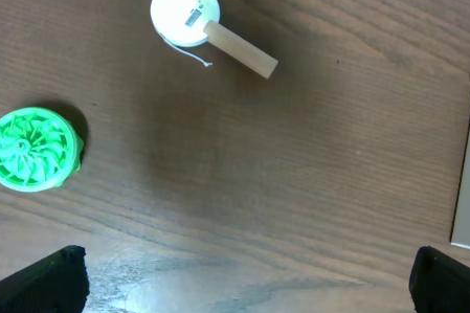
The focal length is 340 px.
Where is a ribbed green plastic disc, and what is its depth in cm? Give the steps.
Location: (34, 149)
Opposite edges: (3, 117), (61, 183)
Size in the image = sqrt((61 - 3)^2 + (183 - 117)^2) = 88 px
True size: about 5.2 cm
Distance = focal length * true size / size in the image = 340 * 5.2 / 88 = 20.1 cm
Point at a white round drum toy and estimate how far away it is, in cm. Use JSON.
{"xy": [184, 3], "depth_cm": 24.4}
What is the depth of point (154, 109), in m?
0.243
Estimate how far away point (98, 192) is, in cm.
23.0
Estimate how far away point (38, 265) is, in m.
0.080
